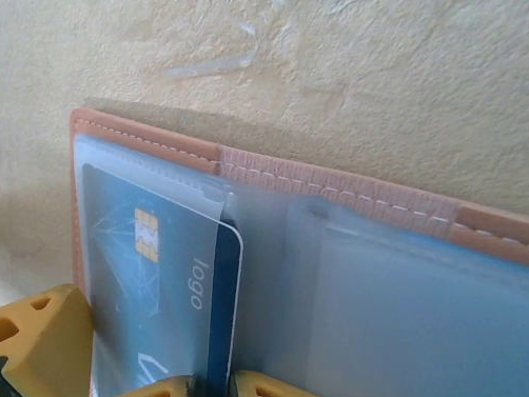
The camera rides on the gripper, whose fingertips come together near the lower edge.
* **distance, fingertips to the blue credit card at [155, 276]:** 1.2 inches
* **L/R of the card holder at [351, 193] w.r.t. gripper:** Right
